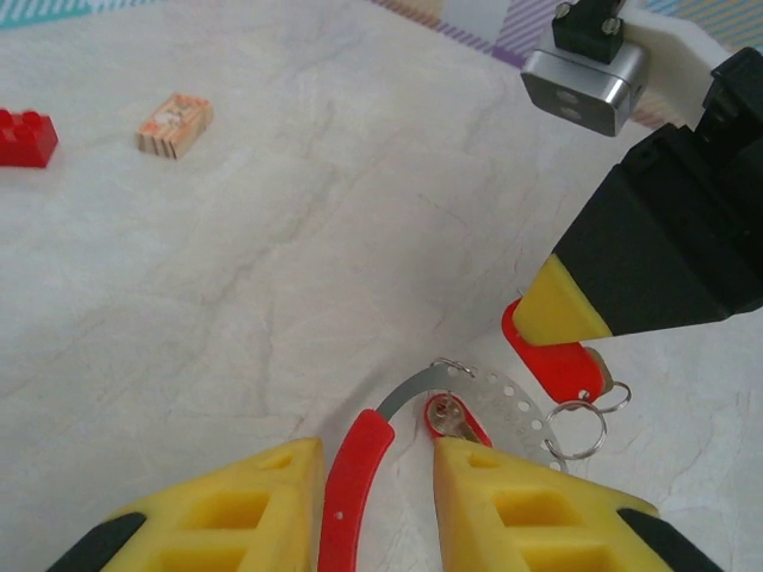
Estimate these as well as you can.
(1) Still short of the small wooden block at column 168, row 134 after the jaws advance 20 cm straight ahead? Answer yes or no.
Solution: Yes.
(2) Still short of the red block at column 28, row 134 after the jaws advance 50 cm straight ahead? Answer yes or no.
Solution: No.
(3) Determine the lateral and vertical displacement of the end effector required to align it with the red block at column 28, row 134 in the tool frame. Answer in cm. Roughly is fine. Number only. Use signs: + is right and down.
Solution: [-21, -3]
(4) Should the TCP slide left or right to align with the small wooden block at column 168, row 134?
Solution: left
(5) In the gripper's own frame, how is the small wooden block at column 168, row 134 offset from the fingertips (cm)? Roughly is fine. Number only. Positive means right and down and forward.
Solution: [-14, -3, 26]
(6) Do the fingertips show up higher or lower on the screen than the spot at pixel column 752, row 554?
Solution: Higher.
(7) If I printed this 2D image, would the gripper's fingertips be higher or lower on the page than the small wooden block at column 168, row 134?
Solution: Lower.
